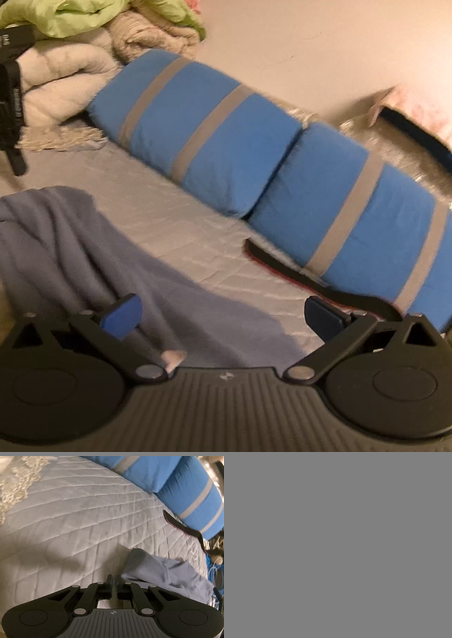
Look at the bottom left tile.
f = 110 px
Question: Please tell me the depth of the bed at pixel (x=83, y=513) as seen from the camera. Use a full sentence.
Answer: The estimated depth of the bed at pixel (x=83, y=513) from the camera is 24.6 centimetres.

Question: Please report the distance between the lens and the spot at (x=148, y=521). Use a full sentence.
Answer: The camera sees the spot at (x=148, y=521) at a depth of 34.7 centimetres.

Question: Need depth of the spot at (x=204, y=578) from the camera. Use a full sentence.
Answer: The depth at the spot at (x=204, y=578) is 40.8 centimetres.

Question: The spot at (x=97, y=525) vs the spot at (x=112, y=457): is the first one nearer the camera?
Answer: yep

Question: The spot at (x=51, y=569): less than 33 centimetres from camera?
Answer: yep

